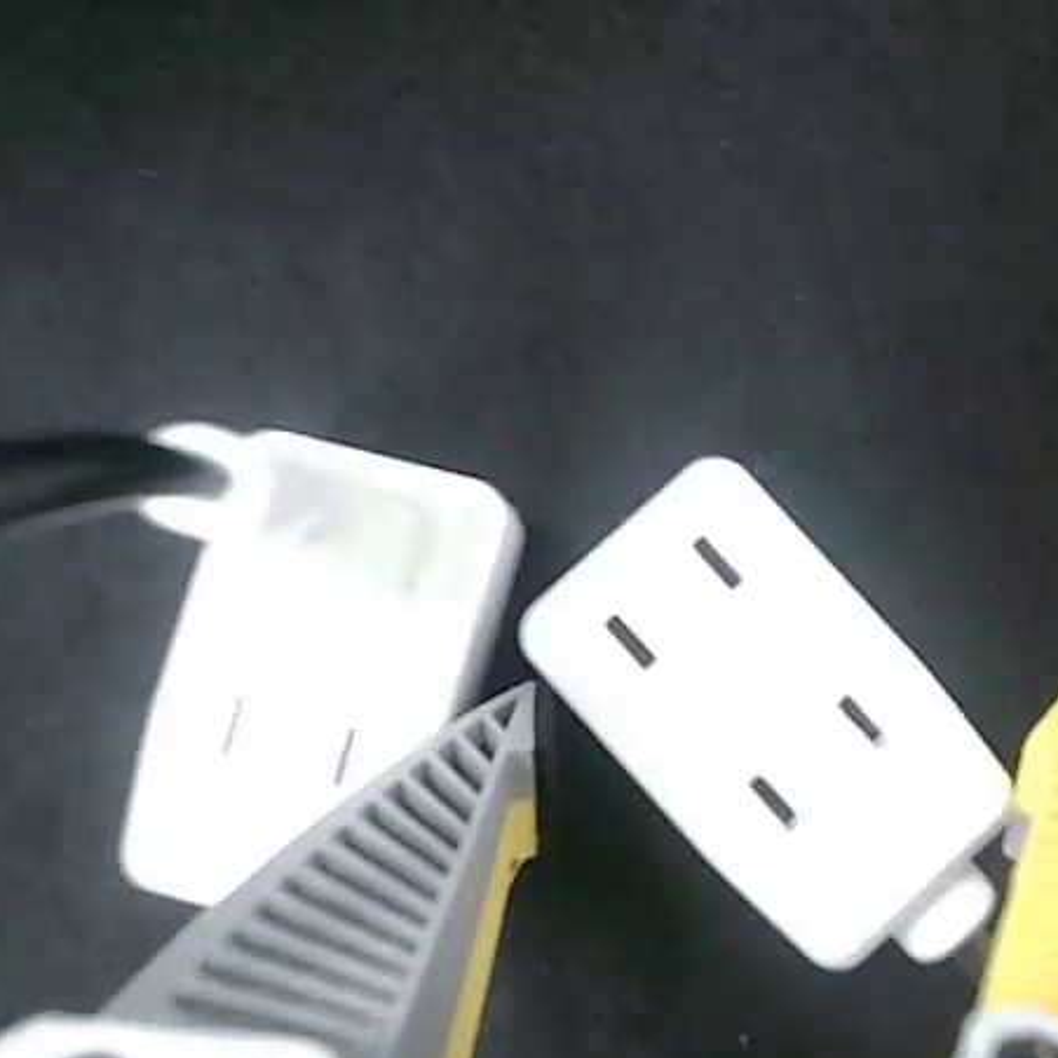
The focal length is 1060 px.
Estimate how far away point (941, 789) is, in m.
0.112
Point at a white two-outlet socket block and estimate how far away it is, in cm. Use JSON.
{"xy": [707, 643], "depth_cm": 11.5}
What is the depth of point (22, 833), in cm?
12.1
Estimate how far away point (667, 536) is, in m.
0.115
